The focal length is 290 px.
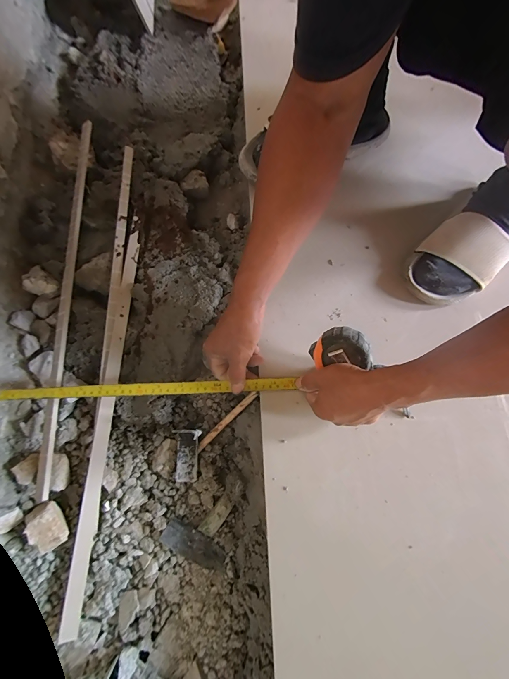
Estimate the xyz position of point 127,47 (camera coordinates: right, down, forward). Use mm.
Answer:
(-256, -586, 580)

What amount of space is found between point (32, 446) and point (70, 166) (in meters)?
0.46

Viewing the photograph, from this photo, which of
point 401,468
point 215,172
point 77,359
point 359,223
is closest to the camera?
point 401,468

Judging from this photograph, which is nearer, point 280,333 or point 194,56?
point 280,333

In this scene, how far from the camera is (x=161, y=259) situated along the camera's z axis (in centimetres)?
48.5

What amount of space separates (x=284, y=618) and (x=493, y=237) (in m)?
0.56

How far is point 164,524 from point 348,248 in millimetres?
493

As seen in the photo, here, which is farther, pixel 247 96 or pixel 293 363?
pixel 247 96

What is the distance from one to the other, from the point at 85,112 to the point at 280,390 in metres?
0.61

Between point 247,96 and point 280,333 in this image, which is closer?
point 280,333

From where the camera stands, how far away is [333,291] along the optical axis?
0.44 metres

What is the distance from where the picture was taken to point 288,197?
28.9cm

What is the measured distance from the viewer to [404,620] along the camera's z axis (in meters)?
0.36

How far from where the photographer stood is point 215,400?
452 mm

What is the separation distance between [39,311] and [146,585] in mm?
417

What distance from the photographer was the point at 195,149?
1.709 ft

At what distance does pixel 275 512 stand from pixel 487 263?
1.474 ft

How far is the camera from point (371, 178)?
0.50 meters

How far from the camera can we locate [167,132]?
0.55 metres

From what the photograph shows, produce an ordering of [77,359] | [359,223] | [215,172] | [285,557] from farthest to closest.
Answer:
[215,172] → [359,223] → [77,359] → [285,557]

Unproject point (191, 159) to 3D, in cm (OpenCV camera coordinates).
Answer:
(-11.3, -32.1, 51.7)

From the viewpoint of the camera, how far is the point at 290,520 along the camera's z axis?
354mm

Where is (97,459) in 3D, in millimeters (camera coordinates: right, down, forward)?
(-218, 167, 402)
